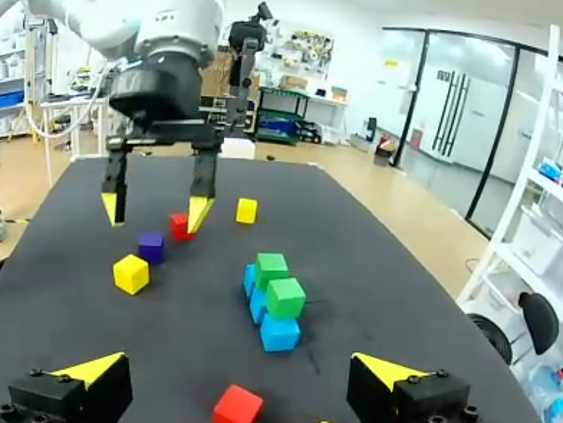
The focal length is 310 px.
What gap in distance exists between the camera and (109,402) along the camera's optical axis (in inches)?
2.72

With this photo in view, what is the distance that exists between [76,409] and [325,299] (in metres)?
0.353

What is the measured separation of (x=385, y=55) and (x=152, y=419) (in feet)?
17.980

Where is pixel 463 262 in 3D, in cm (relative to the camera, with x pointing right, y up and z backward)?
(156.1, -37.6, -223.4)

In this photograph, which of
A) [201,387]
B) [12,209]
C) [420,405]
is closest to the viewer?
[420,405]

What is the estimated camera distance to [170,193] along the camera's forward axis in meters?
0.557

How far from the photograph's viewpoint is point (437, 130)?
371.1 centimetres

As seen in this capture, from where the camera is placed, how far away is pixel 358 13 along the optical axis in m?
4.136

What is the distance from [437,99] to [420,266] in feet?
13.335

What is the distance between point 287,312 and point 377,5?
5.506 meters

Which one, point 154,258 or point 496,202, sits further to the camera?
point 496,202

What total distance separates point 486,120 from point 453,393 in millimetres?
3961

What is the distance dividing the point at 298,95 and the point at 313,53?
34.50 inches

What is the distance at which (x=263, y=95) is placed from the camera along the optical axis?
166.17 inches

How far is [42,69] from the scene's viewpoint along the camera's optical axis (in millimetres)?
2913

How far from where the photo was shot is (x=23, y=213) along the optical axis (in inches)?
61.28

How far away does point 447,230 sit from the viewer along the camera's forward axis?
274.5 centimetres

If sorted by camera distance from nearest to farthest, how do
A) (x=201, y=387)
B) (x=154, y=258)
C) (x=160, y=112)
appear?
(x=201, y=387)
(x=160, y=112)
(x=154, y=258)

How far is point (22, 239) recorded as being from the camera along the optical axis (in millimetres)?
337

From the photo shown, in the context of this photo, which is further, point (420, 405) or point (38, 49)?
point (38, 49)

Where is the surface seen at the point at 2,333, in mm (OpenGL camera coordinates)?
(-295, -118, -199)

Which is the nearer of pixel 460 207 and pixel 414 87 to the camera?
pixel 460 207

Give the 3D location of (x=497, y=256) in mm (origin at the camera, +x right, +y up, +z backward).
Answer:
(1275, -211, -1437)
